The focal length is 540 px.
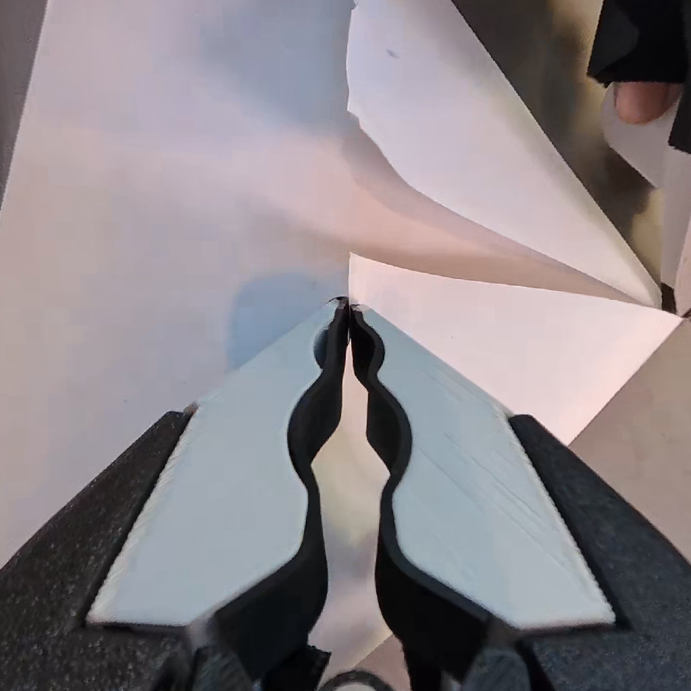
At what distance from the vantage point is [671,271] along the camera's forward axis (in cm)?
17.6

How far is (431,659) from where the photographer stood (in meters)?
0.072

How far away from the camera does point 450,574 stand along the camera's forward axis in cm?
6.8

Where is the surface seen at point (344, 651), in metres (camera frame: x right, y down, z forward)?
(0.000, 0.083, 0.144)

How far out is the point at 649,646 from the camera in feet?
0.195

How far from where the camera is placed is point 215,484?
0.082 metres

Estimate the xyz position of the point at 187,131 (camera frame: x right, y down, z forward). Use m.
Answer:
(-0.047, -0.064, 0.167)

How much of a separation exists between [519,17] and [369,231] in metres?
0.108

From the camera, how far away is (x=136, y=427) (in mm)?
146

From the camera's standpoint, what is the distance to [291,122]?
0.176 meters

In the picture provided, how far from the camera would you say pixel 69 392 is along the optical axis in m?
0.144

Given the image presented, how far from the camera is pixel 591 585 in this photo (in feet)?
0.218

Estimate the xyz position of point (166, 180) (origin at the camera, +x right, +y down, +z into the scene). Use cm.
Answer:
(-5.2, -4.8, 16.2)
